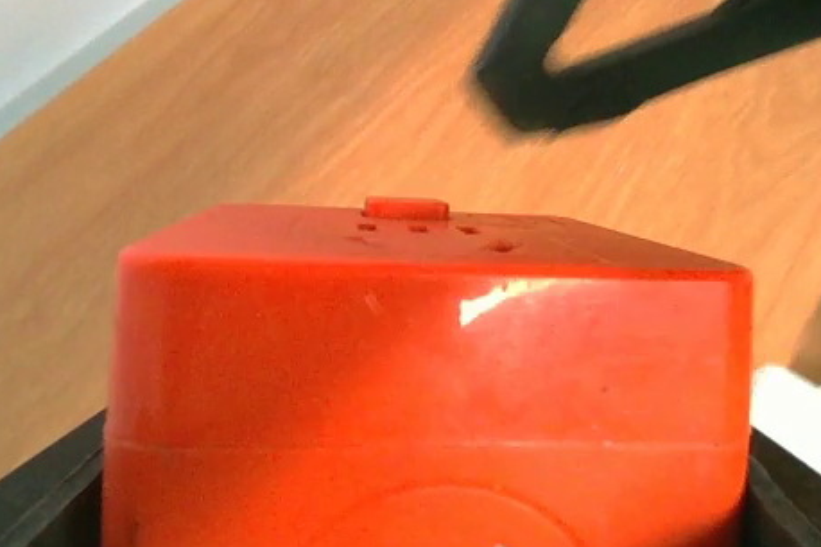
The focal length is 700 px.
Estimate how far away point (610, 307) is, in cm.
6.2
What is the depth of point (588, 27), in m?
0.437
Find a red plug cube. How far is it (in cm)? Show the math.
Location: (402, 404)
Endpoints: (110, 405), (748, 405)
Size in pixels = 748 - 110 = 638 px
Physical size: about 5.8 cm
Distance from the camera = focal length * physical size / size in pixels = 700 * 5.8 / 638 = 6.4 cm
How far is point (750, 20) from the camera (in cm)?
12.6
